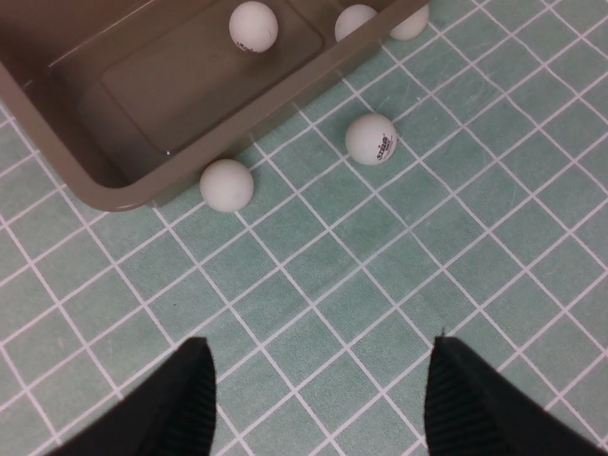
Which sits further from the lens, the spot at [276, 338] or the spot at [591, 61]?
spot at [591, 61]
How far from the camera would you say the spot at [142, 402] is? [inches] Number only.
3.5
Camera distance of the spot at [149, 95]? [inches] Number only.
18.9
What is the distance between the camera and the spot at [85, 243]? [inches] Number only.
17.2
In three-dimensional space, how far apart are the spot at [276, 338] and the spot at [423, 232]? [inches] Number only.
5.5
How far away from the viewer does the spot at [113, 171] sit? [inches] Number only.
17.5
From the viewpoint of this shot, is the spot at [423, 232] under 22 inches away?
yes
